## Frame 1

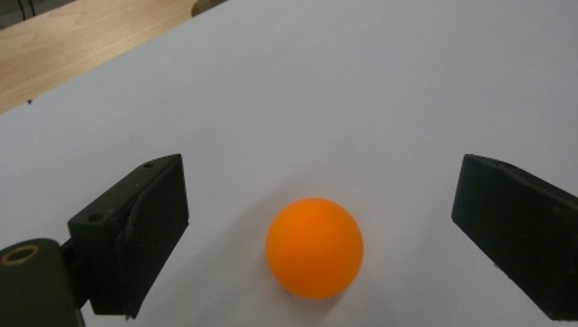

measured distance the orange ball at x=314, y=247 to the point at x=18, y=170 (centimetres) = 15.7
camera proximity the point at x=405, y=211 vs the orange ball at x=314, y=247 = orange ball at x=314, y=247
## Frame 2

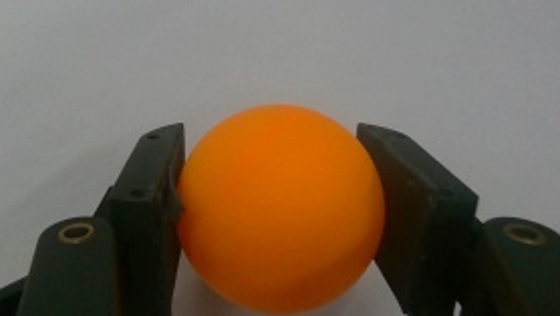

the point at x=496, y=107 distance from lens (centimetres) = 15.3
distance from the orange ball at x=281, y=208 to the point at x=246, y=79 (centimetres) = 7.0
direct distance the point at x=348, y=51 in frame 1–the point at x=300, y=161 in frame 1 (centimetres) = 9.7
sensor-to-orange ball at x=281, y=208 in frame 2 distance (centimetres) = 8.0
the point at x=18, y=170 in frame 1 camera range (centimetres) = 15.2
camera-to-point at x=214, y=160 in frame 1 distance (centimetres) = 16.3
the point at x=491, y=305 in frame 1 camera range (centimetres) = 13.8
